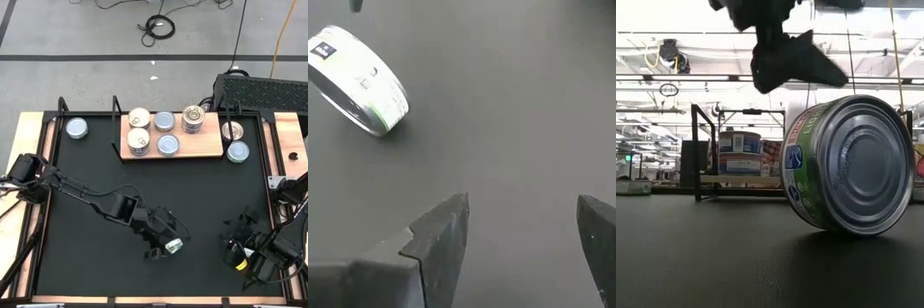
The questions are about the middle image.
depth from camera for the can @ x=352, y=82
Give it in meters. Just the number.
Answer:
0.190
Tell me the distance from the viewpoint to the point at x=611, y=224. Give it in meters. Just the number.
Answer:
0.073
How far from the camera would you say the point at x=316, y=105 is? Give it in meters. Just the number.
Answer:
0.280
